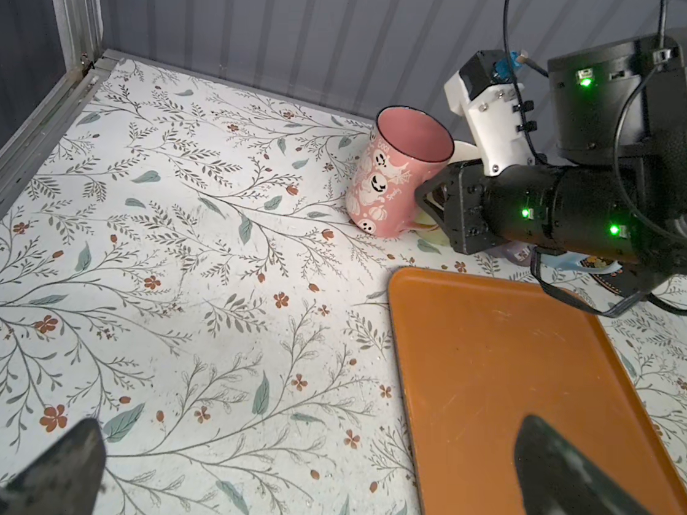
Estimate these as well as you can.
Would the fingertips end up beyond the pink mug if the gripper moved forward exactly 800 mm? Answer yes or no. yes
I need the pink mug at the orange tray at (502, 356). Do I move it left or right in the picture? right
As seen in the frame, should the pink mug be carried up or down to reach the orange tray at (502, 356)? down
